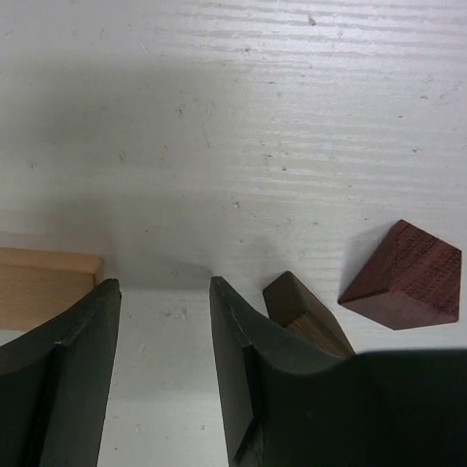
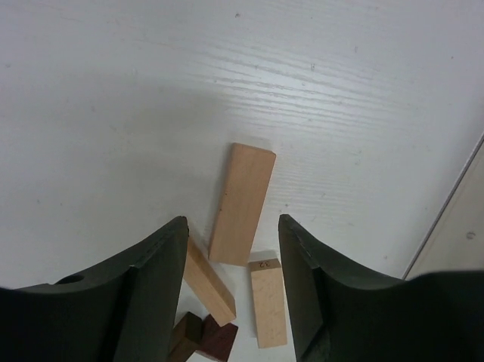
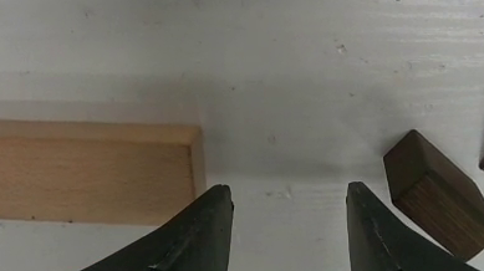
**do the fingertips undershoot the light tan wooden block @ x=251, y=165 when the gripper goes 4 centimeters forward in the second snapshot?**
yes

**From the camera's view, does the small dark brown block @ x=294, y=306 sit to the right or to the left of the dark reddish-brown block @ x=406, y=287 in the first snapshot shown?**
left

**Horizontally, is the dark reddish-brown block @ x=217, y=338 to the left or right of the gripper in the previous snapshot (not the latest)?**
left

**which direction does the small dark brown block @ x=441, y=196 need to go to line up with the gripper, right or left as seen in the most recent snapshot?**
left

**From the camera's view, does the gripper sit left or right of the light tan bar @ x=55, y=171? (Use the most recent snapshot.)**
right

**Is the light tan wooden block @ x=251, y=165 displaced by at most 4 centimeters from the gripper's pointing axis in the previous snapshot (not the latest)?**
yes

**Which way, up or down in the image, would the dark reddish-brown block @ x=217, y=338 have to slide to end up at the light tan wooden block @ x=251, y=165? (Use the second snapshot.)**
up

